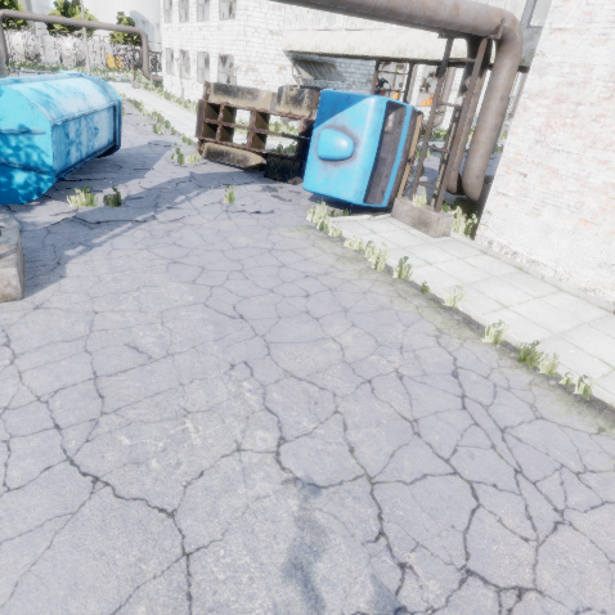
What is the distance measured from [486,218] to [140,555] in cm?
1028

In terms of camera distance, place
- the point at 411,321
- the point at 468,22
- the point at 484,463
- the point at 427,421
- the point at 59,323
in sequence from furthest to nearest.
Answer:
the point at 468,22 > the point at 411,321 > the point at 59,323 > the point at 427,421 > the point at 484,463

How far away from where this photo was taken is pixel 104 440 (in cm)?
450

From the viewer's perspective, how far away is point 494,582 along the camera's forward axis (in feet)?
12.7

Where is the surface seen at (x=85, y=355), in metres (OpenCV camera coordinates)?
(-3.05, 0.64, 5.57)

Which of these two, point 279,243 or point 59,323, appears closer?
point 59,323

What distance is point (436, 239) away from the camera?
36.6 feet

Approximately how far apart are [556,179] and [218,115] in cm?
1210

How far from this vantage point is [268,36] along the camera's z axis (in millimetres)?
23355

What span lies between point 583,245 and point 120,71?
2637 inches

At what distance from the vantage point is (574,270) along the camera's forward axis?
920 cm

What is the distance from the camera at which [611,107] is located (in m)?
7.95

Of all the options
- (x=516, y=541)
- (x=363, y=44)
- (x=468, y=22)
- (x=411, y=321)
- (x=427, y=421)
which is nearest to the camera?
(x=516, y=541)

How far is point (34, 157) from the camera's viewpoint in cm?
932

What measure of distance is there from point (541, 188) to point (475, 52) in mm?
4028

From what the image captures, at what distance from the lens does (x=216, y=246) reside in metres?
9.13

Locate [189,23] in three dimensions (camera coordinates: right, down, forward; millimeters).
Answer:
(-8921, -21465, 29141)

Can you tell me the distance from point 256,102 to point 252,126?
883 millimetres

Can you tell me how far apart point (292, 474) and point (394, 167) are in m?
9.65

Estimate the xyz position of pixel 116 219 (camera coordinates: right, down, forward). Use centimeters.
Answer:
(-461, -214, 958)

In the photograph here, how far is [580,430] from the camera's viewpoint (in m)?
5.62

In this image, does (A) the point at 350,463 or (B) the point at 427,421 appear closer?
(A) the point at 350,463

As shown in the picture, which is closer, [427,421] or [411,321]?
[427,421]
